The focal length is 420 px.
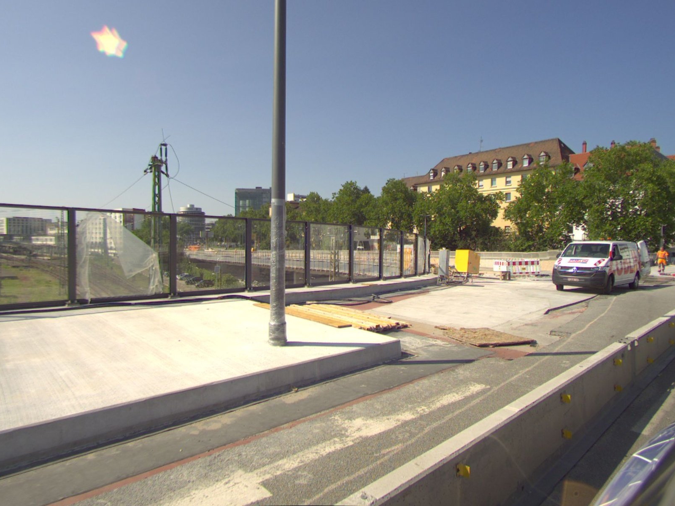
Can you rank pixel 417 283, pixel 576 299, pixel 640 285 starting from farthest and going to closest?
pixel 640 285, pixel 417 283, pixel 576 299

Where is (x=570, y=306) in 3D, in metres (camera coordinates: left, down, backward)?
(-6.57, 1.46, -12.35)

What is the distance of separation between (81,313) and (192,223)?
3.17 meters

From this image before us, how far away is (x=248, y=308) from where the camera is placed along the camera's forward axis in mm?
8175

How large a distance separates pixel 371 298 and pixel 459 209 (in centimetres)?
7187

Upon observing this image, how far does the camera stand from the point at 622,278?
54.9ft

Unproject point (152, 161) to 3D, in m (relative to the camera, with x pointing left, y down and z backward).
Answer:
(9.01, -4.31, -19.83)

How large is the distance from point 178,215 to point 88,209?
1862 millimetres

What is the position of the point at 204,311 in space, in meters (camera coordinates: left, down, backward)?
(2.48, 1.05, -7.63)

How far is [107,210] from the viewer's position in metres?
8.14

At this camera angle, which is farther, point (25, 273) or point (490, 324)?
point (490, 324)

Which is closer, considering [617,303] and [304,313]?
[304,313]

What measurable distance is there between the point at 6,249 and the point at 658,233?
227ft

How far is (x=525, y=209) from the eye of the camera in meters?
73.6

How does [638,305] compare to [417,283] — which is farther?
[417,283]

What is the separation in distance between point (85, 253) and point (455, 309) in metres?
8.35

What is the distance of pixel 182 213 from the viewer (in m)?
9.22

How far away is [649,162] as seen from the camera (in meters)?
55.5

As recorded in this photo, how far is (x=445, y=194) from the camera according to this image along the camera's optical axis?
3088 inches

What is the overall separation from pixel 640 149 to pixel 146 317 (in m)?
68.9

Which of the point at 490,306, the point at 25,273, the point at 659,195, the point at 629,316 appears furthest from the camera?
the point at 659,195

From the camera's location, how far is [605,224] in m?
58.1

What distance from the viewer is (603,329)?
7.98 m
